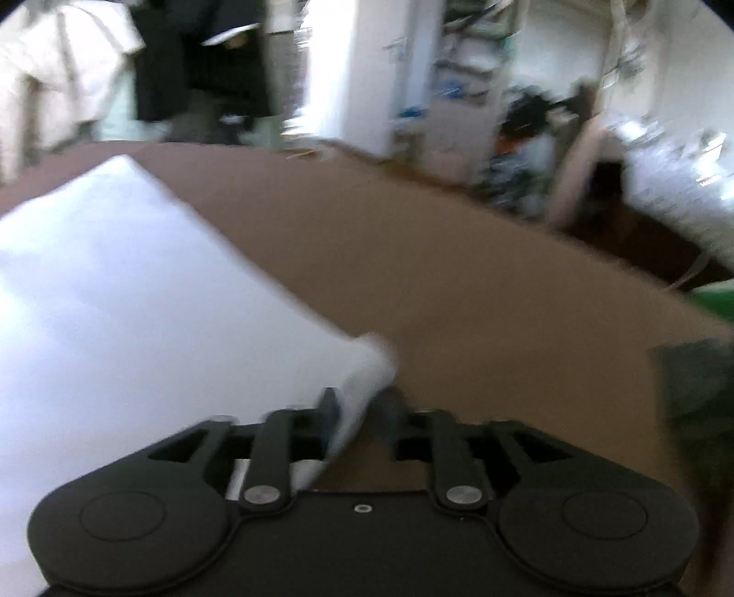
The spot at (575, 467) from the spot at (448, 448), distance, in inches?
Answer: 1.2
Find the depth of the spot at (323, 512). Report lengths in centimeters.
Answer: 5.3
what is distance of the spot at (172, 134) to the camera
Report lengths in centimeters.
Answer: 103.0
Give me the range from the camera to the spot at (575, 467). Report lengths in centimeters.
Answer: 5.7
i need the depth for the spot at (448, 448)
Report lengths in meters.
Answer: 0.072
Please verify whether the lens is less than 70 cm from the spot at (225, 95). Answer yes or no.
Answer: No.
